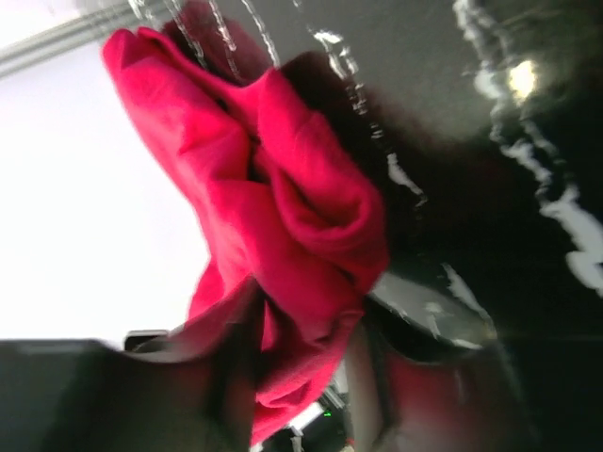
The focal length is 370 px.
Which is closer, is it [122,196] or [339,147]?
[339,147]

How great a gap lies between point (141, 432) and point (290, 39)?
0.095m

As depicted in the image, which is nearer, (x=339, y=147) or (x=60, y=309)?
(x=339, y=147)

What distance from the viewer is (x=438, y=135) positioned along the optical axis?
7.2cm

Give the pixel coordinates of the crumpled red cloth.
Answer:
(282, 226)

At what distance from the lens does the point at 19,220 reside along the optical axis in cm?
66.5

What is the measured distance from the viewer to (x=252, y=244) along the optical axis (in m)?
0.110

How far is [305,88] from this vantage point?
0.106 metres

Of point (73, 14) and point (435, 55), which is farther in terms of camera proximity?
point (73, 14)

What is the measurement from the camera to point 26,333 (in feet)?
2.242

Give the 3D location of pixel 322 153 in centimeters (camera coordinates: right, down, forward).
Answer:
(0.5, -2.0, 9.9)

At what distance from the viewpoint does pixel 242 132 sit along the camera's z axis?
0.439 ft

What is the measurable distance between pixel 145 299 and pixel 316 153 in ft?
2.448

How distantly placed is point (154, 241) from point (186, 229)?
65 mm

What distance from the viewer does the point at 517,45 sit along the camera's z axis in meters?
0.050

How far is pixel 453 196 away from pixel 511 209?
13mm

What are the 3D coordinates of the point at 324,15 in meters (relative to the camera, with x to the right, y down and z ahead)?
(0.004, -0.048, 0.081)

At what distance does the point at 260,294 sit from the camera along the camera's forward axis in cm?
12.5
